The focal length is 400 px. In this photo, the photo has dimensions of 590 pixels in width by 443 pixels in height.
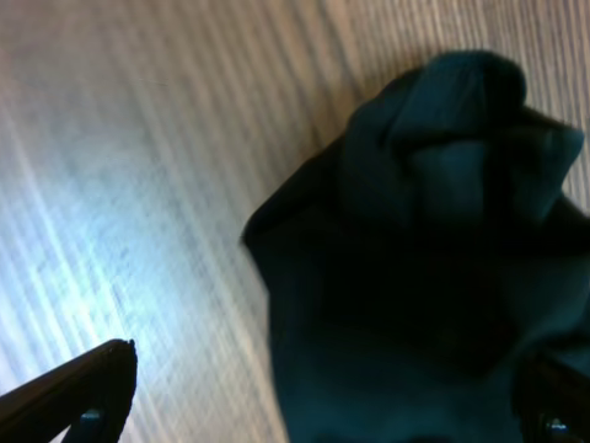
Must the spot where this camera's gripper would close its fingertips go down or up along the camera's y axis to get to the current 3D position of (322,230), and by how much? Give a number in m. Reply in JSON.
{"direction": "up", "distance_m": 0.031}

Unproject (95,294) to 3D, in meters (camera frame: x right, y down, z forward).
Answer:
(-0.081, 0.030, 0.168)

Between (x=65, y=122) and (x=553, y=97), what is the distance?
0.626ft

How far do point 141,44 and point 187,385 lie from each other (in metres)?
0.139

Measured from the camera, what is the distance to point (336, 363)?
0.122 metres

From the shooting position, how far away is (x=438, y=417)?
11.7 centimetres

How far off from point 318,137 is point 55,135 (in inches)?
3.89

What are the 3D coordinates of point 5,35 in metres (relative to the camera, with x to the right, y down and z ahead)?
(-0.102, -0.066, 0.150)

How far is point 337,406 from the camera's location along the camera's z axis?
12.6cm

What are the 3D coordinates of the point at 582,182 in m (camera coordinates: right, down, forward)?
(0.123, -0.017, 0.160)

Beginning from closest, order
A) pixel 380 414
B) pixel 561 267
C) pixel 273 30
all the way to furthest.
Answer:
pixel 561 267, pixel 380 414, pixel 273 30

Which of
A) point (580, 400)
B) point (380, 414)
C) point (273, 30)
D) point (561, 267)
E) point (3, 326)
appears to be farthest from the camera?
point (3, 326)

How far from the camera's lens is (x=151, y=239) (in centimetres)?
16.4

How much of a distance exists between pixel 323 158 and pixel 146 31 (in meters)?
0.079

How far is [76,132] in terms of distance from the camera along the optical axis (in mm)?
156

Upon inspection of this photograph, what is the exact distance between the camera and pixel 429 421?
0.387 ft

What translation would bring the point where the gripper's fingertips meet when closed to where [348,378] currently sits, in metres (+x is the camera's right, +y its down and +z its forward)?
(0.010, 0.014, 0.027)

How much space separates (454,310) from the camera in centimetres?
10.8

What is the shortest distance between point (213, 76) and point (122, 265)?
82 mm

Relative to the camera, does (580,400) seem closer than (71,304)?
Yes

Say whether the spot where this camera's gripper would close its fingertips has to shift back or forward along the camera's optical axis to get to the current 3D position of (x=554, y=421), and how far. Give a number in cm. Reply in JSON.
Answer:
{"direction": "back", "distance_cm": 2.0}

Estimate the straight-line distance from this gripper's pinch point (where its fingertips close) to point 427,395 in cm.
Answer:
4.1

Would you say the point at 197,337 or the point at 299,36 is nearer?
the point at 299,36

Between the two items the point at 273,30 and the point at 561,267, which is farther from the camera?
the point at 273,30

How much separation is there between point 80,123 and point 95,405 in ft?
0.363

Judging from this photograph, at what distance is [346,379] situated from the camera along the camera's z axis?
0.122 metres

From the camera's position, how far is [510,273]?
0.103 m
